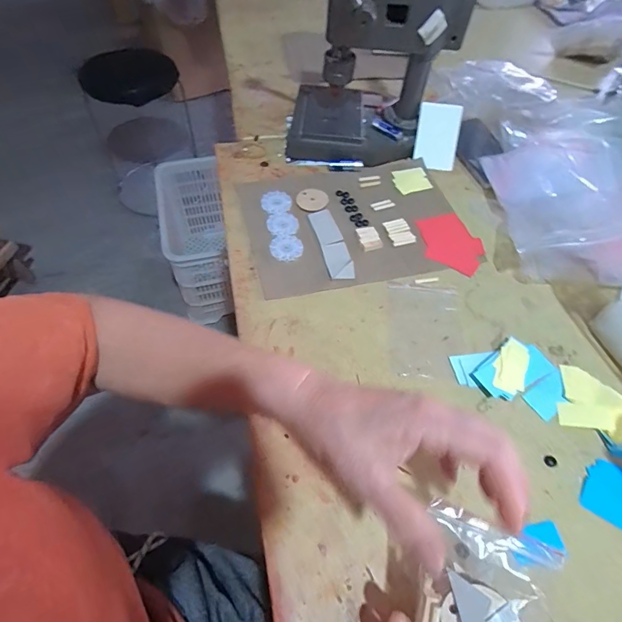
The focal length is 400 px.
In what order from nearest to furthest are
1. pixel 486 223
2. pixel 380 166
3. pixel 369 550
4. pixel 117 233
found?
1. pixel 369 550
2. pixel 486 223
3. pixel 380 166
4. pixel 117 233

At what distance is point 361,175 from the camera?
0.572m

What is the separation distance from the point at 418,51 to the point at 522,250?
0.300 meters

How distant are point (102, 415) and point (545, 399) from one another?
106.8 cm

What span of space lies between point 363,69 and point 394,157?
12.74 inches

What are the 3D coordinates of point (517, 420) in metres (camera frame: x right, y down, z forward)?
(0.195, 0.104, 0.373)

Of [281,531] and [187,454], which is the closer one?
[281,531]

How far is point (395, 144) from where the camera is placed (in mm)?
586

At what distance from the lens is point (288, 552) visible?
0.989ft

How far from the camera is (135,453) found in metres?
1.047

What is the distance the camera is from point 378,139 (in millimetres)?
590

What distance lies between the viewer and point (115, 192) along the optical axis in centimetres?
162.2

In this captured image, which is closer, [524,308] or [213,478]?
[524,308]

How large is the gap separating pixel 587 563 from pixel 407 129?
0.553 metres

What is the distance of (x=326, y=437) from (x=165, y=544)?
325 mm

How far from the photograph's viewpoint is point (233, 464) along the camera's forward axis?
1033 mm

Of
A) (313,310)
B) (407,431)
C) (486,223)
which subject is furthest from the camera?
(486,223)

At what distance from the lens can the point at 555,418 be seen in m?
0.378

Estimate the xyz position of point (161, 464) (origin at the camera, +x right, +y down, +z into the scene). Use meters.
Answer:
(-0.393, 0.403, 1.036)

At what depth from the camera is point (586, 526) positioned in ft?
1.071

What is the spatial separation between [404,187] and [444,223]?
0.275 ft

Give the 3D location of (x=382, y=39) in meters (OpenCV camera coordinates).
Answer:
(0.093, -0.350, 0.510)

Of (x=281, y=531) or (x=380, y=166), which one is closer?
(x=281, y=531)
